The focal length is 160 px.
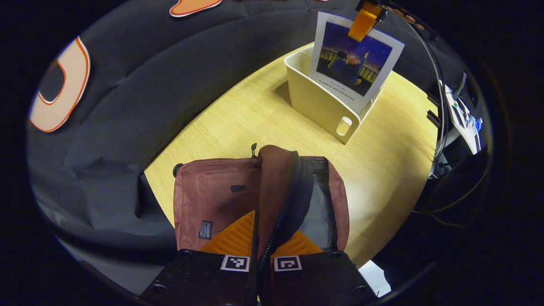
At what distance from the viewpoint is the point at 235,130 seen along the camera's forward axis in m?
0.46

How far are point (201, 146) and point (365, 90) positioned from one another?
0.48 metres

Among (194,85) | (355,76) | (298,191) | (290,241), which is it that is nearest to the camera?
(290,241)

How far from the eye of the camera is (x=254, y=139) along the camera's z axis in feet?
1.45

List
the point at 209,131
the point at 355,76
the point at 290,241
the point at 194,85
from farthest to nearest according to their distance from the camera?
the point at 209,131 → the point at 194,85 → the point at 355,76 → the point at 290,241

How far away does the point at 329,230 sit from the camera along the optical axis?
0.28m

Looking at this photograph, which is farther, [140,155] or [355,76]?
[140,155]

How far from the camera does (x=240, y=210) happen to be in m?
0.30

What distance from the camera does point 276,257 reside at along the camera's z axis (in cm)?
6.9

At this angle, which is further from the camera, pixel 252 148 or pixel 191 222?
pixel 252 148

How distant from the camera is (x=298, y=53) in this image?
1.043 ft

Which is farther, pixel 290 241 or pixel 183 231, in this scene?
pixel 183 231

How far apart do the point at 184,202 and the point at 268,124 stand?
1.103ft

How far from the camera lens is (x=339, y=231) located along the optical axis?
0.870 ft

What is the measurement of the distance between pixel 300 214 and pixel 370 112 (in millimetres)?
492

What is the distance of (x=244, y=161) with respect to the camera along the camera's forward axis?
33.5 centimetres

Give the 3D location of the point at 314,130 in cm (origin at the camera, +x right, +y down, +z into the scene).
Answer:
(12.3, -7.3, 43.1)

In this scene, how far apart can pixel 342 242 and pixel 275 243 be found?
266mm

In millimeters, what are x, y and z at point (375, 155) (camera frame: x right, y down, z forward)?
(306, 7, 382)

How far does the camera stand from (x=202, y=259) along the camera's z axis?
0.189 feet

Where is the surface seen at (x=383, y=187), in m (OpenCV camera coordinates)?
(0.317, 0.108, 0.346)

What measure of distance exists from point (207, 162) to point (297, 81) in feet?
0.99

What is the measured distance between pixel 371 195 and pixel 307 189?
336 millimetres
